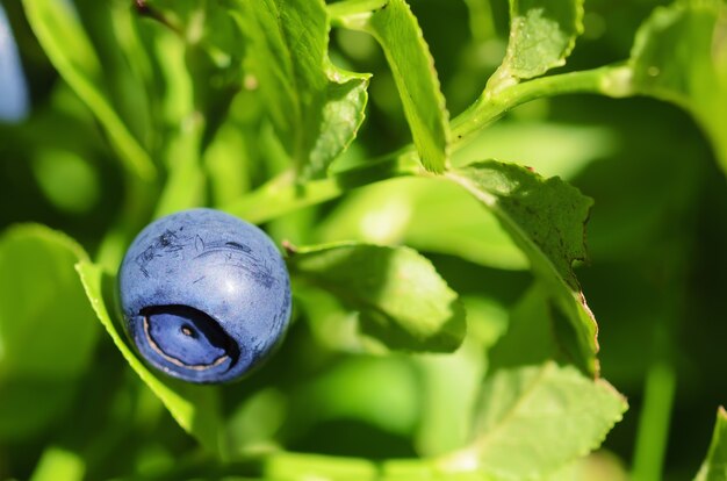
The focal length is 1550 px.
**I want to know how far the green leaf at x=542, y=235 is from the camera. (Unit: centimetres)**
6.9 cm

